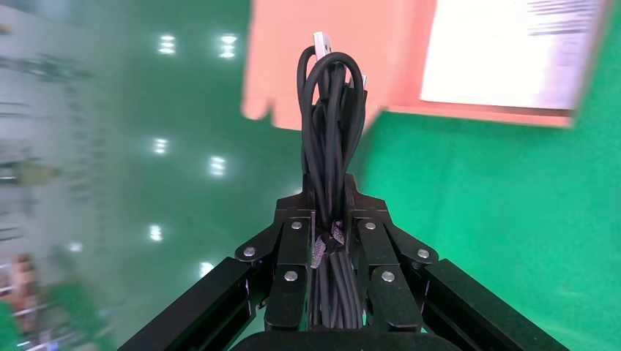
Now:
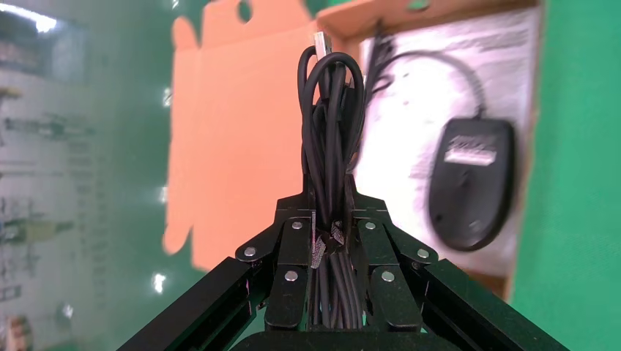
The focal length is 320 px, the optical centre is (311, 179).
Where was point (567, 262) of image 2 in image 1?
out of view
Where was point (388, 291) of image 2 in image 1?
on the gripper
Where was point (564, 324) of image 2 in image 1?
[608, 144]
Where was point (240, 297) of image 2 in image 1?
on the gripper
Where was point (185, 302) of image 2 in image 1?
on the gripper
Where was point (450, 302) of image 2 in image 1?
on the gripper
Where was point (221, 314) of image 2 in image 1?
on the gripper
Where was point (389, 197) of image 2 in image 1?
[467, 51]
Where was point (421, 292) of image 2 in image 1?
on the gripper
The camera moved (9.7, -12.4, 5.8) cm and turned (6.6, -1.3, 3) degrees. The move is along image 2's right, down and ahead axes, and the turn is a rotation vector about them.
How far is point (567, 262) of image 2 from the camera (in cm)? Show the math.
Match in image 1: out of view, so can't triangulate
Depth ≈ 23.5 cm
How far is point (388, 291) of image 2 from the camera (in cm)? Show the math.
Match in image 1: it moves with the camera, so can't triangulate
Depth ≈ 8.8 cm
